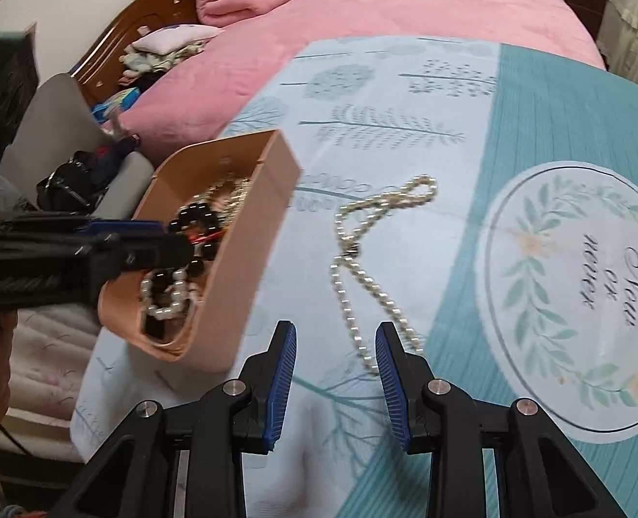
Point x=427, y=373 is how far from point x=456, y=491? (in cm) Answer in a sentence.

Measured in 3D, the distance from point x=456, y=491 to point x=427, y=373 is 4.6 centimetres.

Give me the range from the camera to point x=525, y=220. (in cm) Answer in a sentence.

The distance from the camera to point x=525, y=220 is 16.1 centimetres.

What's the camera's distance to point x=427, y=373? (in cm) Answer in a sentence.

The distance from the camera to point x=427, y=373 is 8.6 centimetres.

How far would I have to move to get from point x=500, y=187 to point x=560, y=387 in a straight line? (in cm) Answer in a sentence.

The distance separating point x=500, y=187 and point x=560, y=387 is roughly 13.9 centimetres.

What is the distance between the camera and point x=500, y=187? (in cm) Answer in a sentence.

The estimated depth of point x=500, y=187 from the camera is 17.8 centimetres.

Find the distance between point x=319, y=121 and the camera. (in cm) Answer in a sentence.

Point x=319, y=121 has a depth from the camera of 27.4 centimetres.

